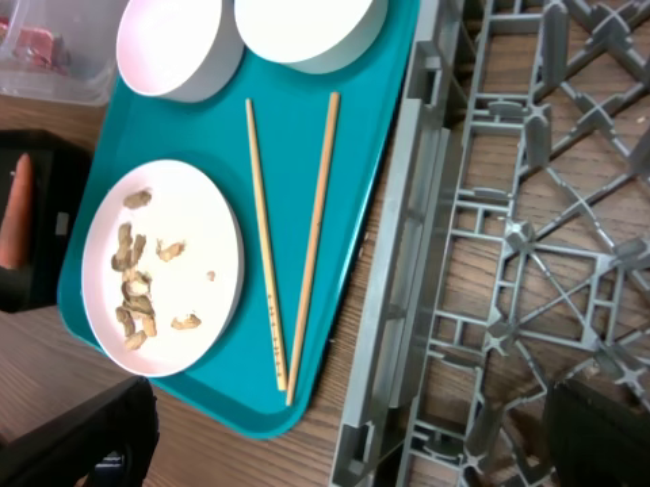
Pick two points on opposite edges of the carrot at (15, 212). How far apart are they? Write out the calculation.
True size: about 13.0 cm
Endpoints: (10, 268), (22, 154)
Apparent size = sqrt((22 - 10)^2 + (268 - 154)^2) = 115 px
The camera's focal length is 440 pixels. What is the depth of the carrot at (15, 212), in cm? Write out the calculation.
Depth = focal length * true size / apparent size = 440 * 13.0 / 115 = 49.7 cm
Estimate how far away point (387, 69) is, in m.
0.327
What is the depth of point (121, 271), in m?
0.403
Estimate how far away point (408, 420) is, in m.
0.288
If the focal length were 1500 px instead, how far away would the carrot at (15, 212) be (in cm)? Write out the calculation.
Depth = focal length * true size / apparent size = 1500 * 13.0 / 115 = 169.6 cm
